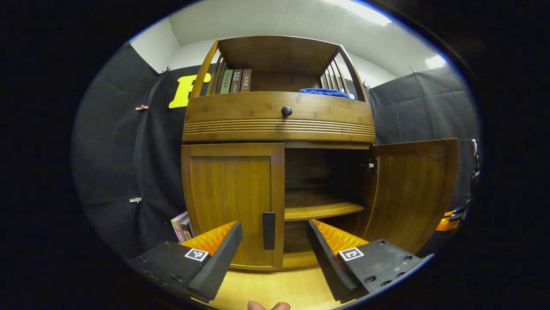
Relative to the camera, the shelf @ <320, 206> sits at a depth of 41.3 cm.
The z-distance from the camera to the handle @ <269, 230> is 30.4 cm.
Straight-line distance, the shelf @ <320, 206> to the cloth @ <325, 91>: 45.3 cm.
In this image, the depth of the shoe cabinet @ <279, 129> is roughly 32.7 cm.
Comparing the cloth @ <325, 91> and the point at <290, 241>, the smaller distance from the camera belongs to the cloth @ <325, 91>.
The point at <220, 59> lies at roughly 46.5 cm from the camera.
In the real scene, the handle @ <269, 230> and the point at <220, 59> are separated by 80.3 cm, point to point.
